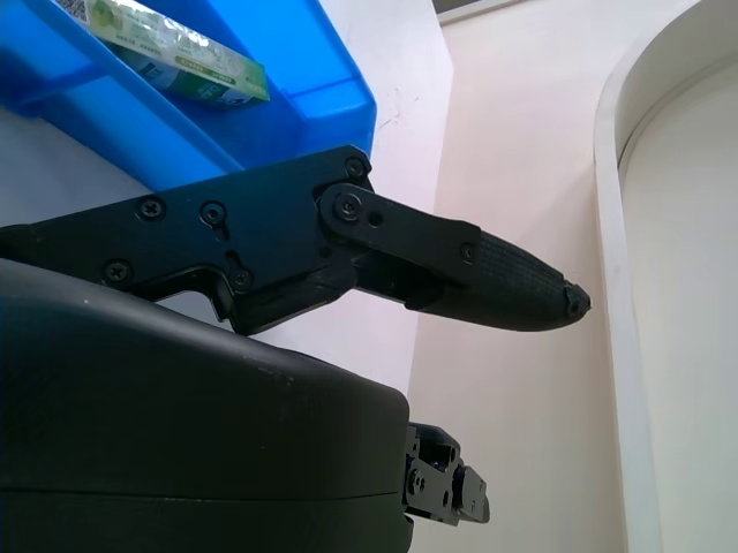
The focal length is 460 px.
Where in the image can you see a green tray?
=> Not in frame.
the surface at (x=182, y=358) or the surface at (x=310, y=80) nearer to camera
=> surface at (x=182, y=358)
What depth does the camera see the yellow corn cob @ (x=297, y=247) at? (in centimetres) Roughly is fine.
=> Not in frame.
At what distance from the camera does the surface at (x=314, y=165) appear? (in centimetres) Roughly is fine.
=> 9
